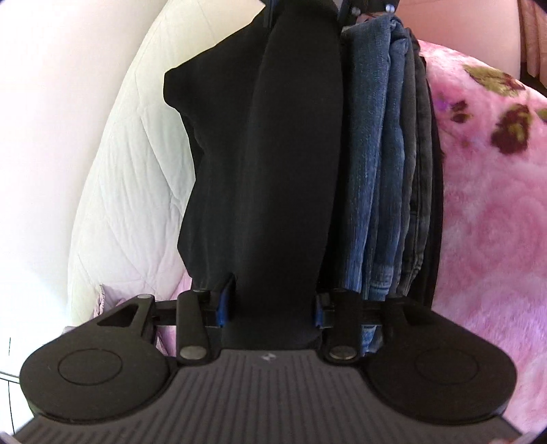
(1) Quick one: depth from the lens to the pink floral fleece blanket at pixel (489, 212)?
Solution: About 14.5 cm from the camera.
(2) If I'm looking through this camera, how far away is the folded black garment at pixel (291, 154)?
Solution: 11.3 cm, roughly.
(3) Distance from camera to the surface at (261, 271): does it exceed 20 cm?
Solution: no
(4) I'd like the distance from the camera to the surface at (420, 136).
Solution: I'd estimate 15.2 cm.
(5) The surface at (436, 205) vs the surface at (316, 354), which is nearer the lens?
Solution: The surface at (316, 354) sits closer.
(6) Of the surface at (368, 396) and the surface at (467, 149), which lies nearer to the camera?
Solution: The surface at (368, 396) is the nearer one.
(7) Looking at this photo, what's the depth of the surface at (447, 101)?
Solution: It's about 17.6 cm away.
